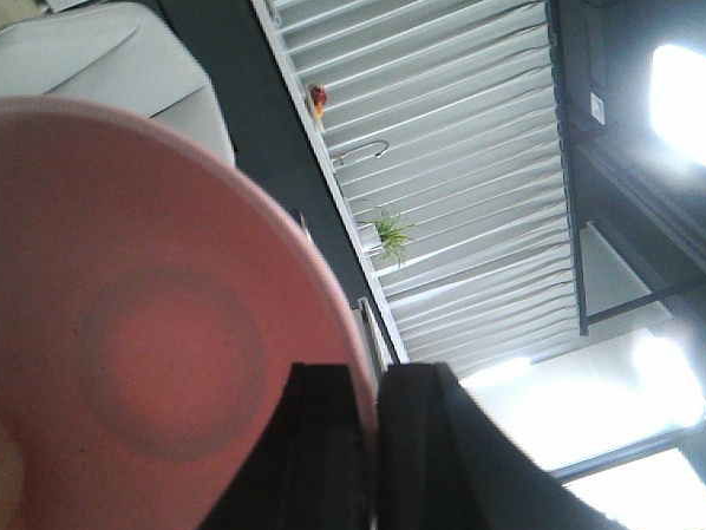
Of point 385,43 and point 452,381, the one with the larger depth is point 385,43.
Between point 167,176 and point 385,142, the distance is 3910mm.
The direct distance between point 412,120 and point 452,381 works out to 3938mm.
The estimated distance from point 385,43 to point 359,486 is 3785mm.
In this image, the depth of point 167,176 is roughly 133mm.
